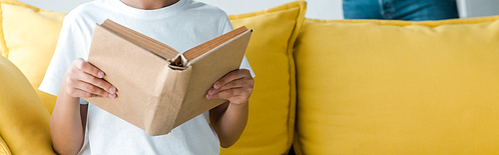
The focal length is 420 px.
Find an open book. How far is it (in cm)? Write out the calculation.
Pixel: (162, 75)
Opposite edges: (104, 77), (238, 67)
Size in pixels = √((238 - 104)² + (77 - 67)²) = 134 px
Physical size ≈ 23.3 cm
Distance = focal length · physical size / size in pixels = 420 · 23.3 / 134 = 73.0 cm
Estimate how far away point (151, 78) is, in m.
0.721
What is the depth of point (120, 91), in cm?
77.0
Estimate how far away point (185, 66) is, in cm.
68.7
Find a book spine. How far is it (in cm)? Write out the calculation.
Pixel: (169, 101)
Opposite edges: (155, 135), (180, 70)
Size in pixels = √((180 - 155)² + (135 - 70)²) = 70 px
Physical size ≈ 12.3 cm
Distance = focal length · physical size / size in pixels = 420 · 12.3 / 70 = 73.8 cm
